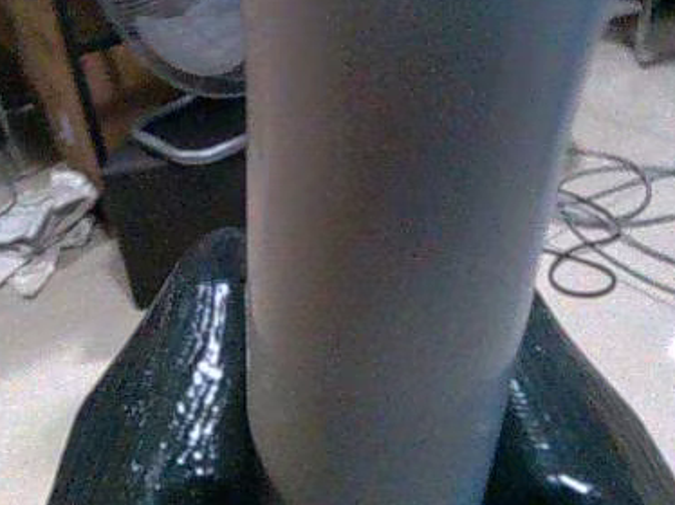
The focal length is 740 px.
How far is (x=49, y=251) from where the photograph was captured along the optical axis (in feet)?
4.66

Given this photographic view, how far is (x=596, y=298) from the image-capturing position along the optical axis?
124.7cm

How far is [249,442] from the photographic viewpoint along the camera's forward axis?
2.36 inches

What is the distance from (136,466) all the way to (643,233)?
4.728 feet

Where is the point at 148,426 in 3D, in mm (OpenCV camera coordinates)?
(-15, 14, 58)

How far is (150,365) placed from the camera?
0.06 metres

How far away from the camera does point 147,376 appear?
0.06 meters

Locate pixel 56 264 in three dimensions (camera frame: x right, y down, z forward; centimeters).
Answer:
(-55.6, 2.5, 141.5)

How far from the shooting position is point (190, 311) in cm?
6.6

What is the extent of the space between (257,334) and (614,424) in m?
0.03

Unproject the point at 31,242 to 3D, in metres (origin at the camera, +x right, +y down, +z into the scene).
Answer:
(-0.594, -0.018, 1.379)

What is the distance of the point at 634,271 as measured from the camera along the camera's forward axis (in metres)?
1.30

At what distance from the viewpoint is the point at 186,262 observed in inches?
2.95

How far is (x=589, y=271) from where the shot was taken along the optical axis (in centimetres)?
130.3
